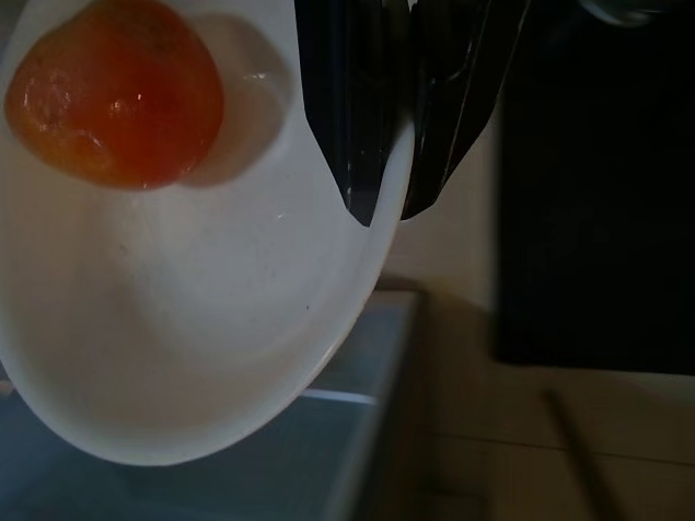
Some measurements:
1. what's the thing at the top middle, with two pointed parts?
a black gripper
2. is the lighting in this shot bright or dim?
dim
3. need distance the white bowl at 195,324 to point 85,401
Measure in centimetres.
Approx. 3.6 centimetres.
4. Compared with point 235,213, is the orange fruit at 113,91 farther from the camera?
No.
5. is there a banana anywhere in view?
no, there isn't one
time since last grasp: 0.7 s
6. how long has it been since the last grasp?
0.7 s
